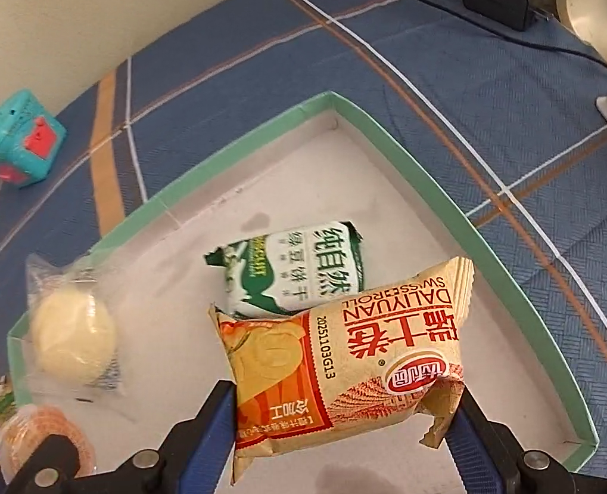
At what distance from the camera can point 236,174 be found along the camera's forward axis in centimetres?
22.3

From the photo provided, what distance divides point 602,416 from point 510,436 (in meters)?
0.109

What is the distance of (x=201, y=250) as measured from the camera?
21.8 centimetres

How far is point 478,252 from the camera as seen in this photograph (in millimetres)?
151

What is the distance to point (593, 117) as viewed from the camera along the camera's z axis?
0.189 metres

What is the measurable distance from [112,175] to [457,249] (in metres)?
0.265

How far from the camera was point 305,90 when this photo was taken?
252 millimetres

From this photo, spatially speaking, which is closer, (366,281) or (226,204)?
(366,281)

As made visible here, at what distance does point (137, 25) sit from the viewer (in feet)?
1.225

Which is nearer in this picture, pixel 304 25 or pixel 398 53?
pixel 398 53

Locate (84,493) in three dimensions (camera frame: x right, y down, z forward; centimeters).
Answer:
(-5.5, 5.6, 6.2)

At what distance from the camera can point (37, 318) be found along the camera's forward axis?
0.575 ft

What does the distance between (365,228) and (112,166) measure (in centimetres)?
22.2

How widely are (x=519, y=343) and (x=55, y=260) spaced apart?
0.331 m

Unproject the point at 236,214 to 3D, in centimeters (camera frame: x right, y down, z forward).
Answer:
(-4.1, -2.0, 22.2)

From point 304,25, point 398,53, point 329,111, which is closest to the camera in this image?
point 329,111

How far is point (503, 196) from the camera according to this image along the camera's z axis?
18.2 cm

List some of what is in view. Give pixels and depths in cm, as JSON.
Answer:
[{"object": "green mung bean cake pack", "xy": [296, 267], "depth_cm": 16.5}, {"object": "orange Daliyuan swiss roll pack", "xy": [348, 358], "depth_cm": 10.2}]
